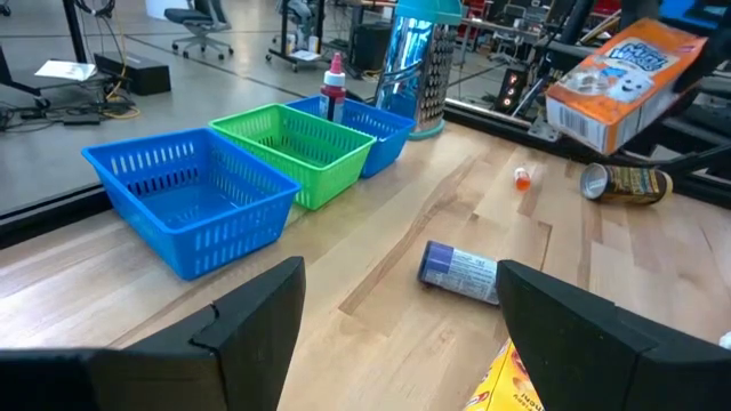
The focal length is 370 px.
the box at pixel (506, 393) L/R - right
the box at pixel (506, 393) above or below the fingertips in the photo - below
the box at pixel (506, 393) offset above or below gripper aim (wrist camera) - down 12 cm
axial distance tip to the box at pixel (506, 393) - 7 cm
